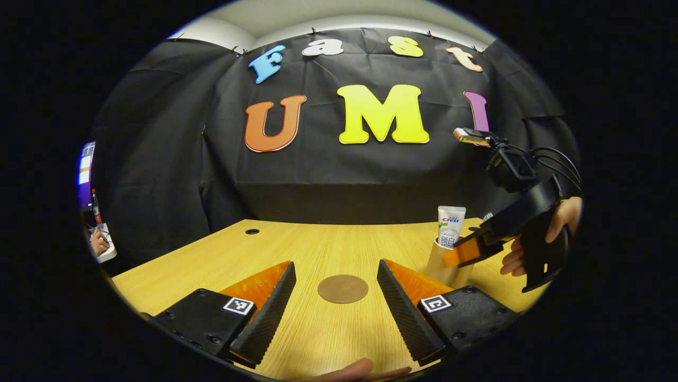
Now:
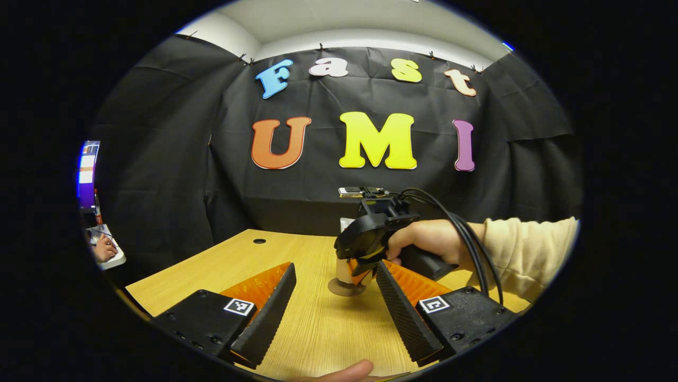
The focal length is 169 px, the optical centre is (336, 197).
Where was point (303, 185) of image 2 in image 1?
[300, 166]
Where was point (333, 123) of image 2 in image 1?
[330, 99]
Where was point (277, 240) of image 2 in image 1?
[271, 230]
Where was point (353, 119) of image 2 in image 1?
[352, 92]
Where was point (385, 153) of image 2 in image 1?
[391, 126]
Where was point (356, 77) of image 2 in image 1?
[352, 54]
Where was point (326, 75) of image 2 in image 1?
[320, 54]
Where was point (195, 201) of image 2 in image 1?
[190, 192]
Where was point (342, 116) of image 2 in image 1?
[339, 90]
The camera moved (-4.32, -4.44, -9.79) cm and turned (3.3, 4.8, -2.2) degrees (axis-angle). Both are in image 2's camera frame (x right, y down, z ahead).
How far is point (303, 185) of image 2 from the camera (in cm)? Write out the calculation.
Match in image 1: (300, 166)
Lens distortion: small
With the camera's turn undone = (300, 166) rotated by (-3.3, -4.8, 2.2) degrees = (286, 174)
Parallax in x = 286 - 303 = -17 px
Pixels from centre = 286 - 336 = -50 px
Depth = (focal length * move right - pixels from centre * move ahead) / parallax = (169 * (-4.32) - (-50) * (-9.79)) / (-17) = (-730.08 - 489.5) / (-17) = -1219.58 / (-17) = 71.7 cm
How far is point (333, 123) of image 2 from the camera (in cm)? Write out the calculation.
Match in image 1: (330, 99)
Lens distortion: too large to triangulate
Depth by eye ≈ 70.3 cm
